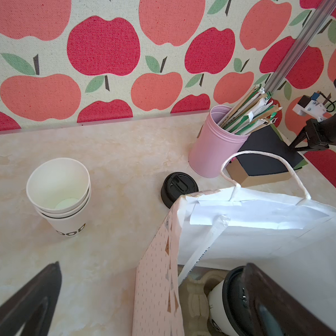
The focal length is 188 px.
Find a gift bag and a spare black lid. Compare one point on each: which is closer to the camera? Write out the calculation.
Gift bag: at (293, 247), depth ≈ 26.5 cm
Spare black lid: at (178, 185), depth ≈ 45.0 cm
Depths: 26.5 < 45.0
Closer to the camera: gift bag
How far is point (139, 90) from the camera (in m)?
0.604
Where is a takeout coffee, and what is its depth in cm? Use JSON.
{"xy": [221, 299], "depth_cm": 27.1}
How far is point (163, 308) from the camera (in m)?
0.159
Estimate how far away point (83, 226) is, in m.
0.380
